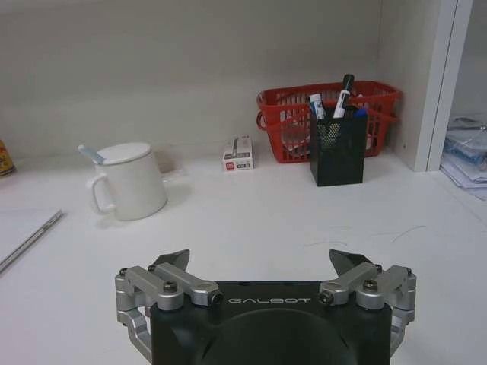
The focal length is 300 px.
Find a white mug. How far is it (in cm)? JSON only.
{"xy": [129, 181], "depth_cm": 42.7}
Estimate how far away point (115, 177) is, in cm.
42.0
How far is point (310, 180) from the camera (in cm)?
50.7
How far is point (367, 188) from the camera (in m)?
0.460
